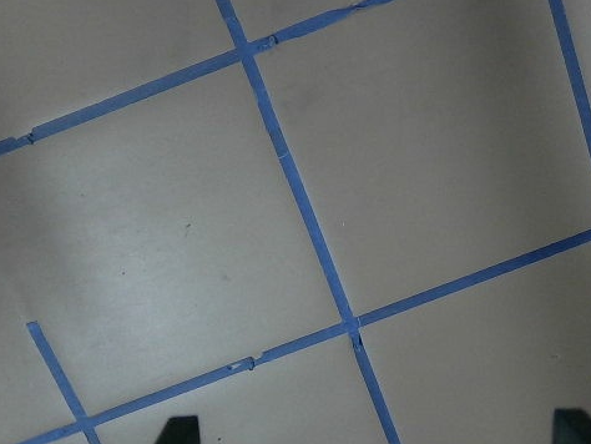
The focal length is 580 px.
Along the viewing direction, how far away is the spot at pixel [74, 419]?

approximately 52 cm

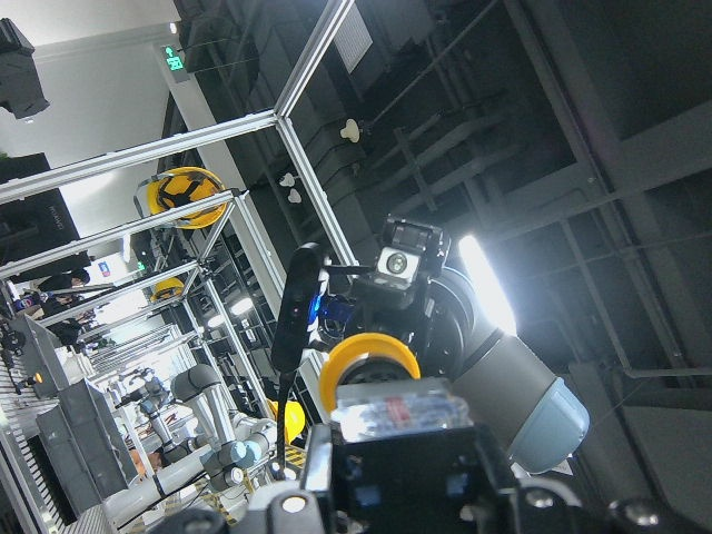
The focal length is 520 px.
Along the viewing direction, how far away is the spot at pixel [333, 366]?

approximately 18 cm

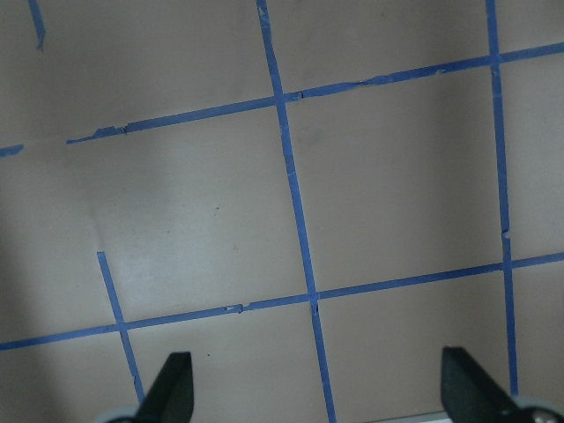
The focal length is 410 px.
Along the viewing direction, how far away is the spot at pixel [389, 223]?

approximately 49 cm

